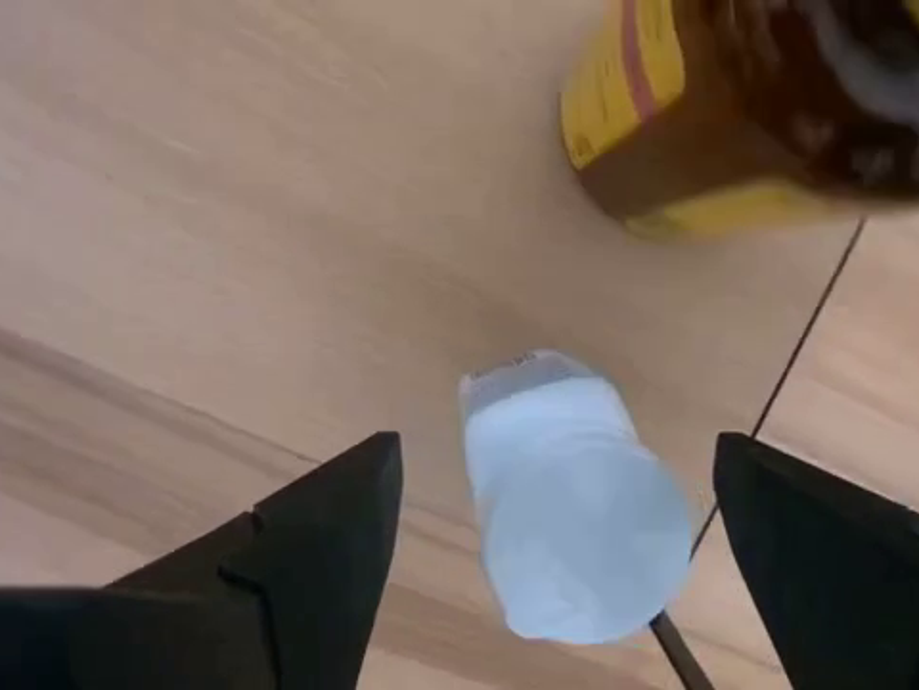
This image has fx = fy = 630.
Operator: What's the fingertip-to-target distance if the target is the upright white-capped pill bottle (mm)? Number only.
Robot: 9
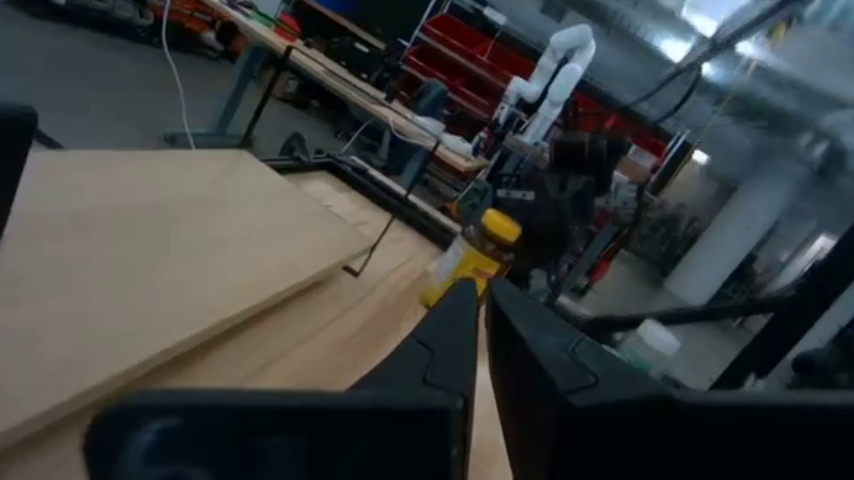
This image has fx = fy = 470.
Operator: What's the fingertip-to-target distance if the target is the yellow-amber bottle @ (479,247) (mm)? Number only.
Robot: 435
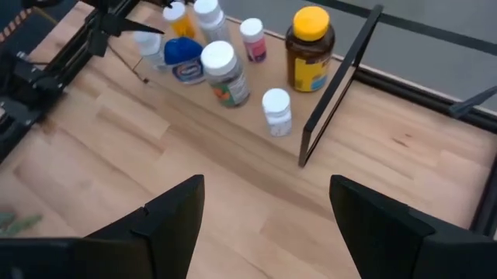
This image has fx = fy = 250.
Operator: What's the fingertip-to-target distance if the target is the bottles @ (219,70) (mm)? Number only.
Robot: 287
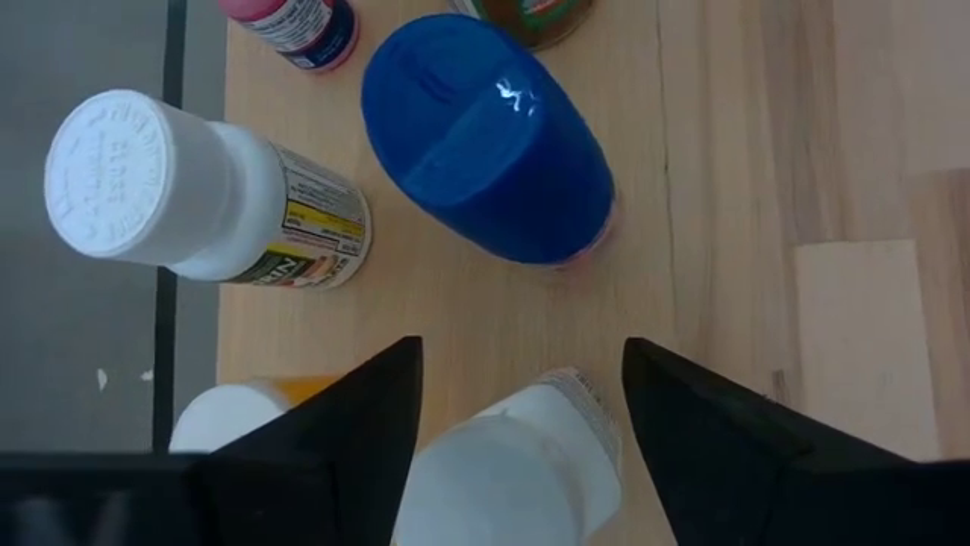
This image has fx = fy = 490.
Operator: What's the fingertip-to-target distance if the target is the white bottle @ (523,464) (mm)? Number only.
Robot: 22
